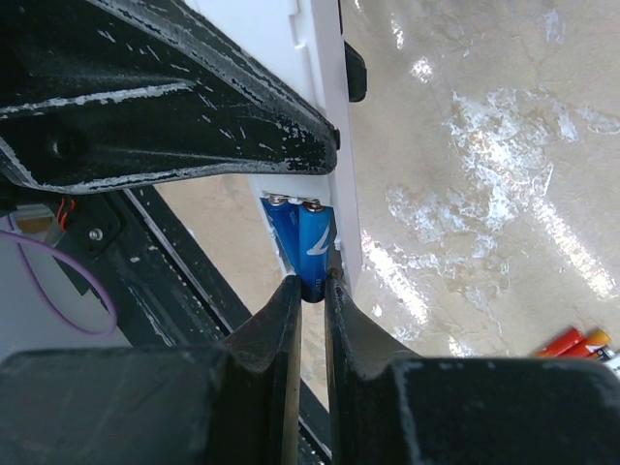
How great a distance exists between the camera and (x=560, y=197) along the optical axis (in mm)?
280

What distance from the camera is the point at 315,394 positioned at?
1.236 ft

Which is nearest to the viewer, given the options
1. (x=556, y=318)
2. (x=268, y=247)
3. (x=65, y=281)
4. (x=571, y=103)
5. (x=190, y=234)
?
(x=571, y=103)

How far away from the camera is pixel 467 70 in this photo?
0.936ft

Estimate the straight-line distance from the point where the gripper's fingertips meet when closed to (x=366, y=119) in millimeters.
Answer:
207

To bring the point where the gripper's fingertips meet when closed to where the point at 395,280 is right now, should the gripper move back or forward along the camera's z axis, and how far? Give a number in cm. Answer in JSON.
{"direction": "forward", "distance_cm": 18.1}

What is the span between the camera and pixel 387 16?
0.297 meters

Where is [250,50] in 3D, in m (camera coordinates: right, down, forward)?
(-0.014, -0.040, 0.081)

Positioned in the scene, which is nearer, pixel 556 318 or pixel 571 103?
pixel 571 103

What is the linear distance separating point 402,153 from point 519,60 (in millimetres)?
105

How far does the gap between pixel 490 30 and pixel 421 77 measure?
5.6cm

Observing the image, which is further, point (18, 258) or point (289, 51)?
point (18, 258)

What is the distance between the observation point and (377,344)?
0.082 meters

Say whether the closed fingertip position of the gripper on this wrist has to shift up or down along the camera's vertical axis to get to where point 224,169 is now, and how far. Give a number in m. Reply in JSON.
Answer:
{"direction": "up", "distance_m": 0.036}

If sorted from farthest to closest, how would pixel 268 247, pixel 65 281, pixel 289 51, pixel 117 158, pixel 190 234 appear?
pixel 65 281, pixel 190 234, pixel 268 247, pixel 117 158, pixel 289 51

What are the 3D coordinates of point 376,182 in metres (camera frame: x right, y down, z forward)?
(0.049, -0.047, 0.322)

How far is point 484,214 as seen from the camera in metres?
0.299

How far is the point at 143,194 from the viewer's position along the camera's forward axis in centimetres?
40.3

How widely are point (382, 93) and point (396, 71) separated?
0.78 inches

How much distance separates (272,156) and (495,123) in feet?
0.820

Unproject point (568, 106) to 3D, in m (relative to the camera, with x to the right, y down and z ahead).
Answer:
(0.179, -0.095, 0.269)

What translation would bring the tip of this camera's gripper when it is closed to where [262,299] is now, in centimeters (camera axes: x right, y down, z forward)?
(-5.4, 4.3, 22.7)

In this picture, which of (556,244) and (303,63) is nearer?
(303,63)

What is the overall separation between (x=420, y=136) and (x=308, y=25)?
0.245 metres

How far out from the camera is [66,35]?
8.1 centimetres

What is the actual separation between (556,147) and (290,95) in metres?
0.266

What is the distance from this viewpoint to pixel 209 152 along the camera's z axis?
0.098 m
